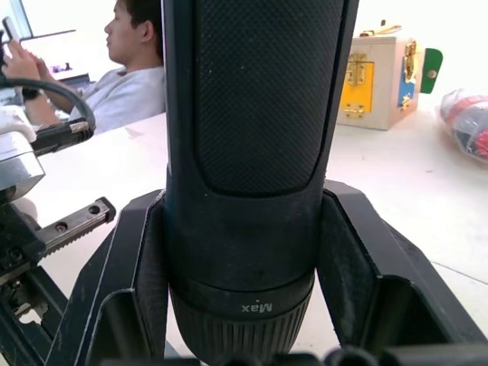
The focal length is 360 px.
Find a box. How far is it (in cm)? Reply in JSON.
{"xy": [381, 90], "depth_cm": 50.9}
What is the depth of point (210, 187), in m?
0.071
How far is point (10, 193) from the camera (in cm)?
13.5
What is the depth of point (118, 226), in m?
0.079
